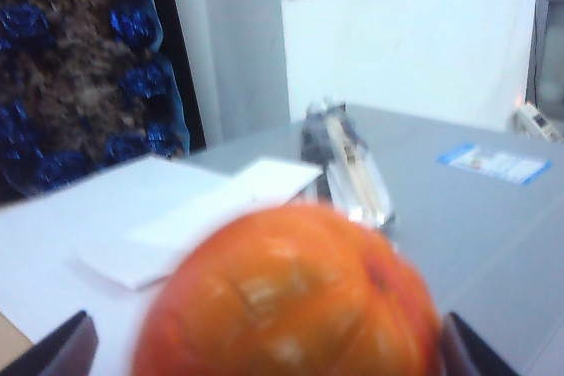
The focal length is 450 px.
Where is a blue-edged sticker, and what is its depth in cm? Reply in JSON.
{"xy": [504, 165], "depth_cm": 32.0}
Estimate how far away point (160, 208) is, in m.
0.275
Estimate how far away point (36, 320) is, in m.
0.186
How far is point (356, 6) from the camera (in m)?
0.594
